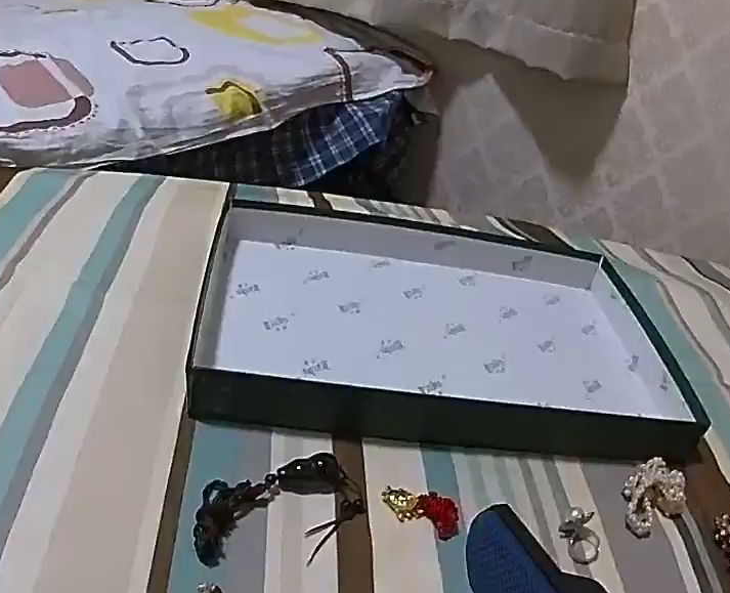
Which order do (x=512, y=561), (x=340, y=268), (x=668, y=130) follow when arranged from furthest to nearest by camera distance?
(x=668, y=130), (x=340, y=268), (x=512, y=561)

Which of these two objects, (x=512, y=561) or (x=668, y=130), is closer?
(x=512, y=561)

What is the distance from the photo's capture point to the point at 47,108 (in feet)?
2.268

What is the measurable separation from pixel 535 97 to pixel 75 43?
78.3cm

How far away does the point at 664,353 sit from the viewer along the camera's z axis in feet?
1.415

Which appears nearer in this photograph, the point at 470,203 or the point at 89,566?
the point at 89,566

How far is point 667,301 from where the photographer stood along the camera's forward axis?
1.881 feet

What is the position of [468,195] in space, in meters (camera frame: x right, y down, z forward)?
(0.211, -0.200, 1.242)

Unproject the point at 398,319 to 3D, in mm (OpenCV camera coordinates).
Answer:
(24, 15, 447)

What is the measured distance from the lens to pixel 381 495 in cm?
30.9

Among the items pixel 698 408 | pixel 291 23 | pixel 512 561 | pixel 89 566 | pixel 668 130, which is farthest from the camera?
pixel 291 23

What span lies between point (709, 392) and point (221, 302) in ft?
1.286

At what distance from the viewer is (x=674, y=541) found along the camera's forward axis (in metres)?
0.320

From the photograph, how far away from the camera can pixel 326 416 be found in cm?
33.1

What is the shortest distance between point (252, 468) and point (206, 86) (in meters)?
0.700

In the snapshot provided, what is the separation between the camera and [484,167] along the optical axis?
119.8cm

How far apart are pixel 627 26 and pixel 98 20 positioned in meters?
0.913

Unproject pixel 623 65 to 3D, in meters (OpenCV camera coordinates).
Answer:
(0.450, -0.381, 0.950)

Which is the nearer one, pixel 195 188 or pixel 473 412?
pixel 473 412

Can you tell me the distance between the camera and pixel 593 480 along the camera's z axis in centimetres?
35.0

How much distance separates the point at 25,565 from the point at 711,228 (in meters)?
1.071

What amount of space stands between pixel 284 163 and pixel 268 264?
573 mm

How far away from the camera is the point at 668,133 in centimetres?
95.7
